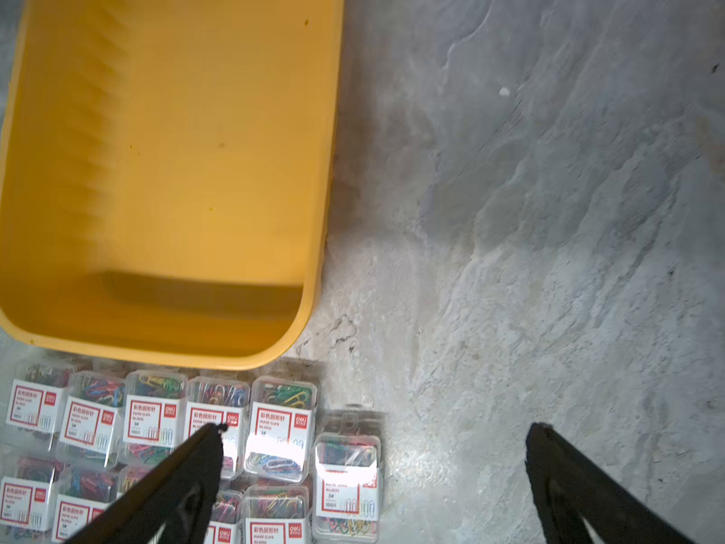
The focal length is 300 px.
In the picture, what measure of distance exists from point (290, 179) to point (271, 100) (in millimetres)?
74

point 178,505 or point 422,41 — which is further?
point 422,41

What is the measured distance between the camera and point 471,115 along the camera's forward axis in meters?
0.265

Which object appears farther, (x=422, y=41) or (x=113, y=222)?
(x=113, y=222)

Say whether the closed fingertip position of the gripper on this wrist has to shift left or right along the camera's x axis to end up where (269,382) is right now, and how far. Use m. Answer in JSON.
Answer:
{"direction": "left", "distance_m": 0.081}

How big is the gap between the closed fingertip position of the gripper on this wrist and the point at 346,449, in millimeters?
183

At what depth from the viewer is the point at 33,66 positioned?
0.251m

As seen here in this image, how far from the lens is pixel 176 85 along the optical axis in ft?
0.972

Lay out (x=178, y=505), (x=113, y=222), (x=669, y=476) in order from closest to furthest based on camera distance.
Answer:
(x=178, y=505) < (x=669, y=476) < (x=113, y=222)

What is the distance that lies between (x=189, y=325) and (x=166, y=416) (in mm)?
69

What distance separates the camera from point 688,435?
0.230 m

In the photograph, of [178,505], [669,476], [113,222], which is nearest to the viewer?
[178,505]

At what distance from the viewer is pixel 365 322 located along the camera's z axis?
0.265 meters

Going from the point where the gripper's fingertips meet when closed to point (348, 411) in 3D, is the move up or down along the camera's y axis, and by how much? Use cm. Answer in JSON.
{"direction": "down", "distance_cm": 6.2}

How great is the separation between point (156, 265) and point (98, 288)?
59 millimetres

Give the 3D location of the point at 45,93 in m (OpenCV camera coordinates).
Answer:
(-0.263, -0.138, 0.258)

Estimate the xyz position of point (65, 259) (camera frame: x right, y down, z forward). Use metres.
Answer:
(-0.265, -0.010, 0.279)

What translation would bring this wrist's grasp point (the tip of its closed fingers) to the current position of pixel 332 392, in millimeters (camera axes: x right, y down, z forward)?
(-28, 47, 171)

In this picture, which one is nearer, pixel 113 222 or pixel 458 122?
pixel 458 122

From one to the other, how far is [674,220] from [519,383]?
0.176 meters

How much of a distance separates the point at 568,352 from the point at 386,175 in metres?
0.204

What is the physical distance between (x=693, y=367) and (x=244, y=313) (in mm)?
369

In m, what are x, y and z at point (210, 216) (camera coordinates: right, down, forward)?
(-0.140, -0.047, 0.284)

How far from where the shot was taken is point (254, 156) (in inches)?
11.14

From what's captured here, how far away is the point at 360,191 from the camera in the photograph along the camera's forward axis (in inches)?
10.72

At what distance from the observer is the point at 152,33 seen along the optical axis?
0.994 ft

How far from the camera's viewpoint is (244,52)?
291mm
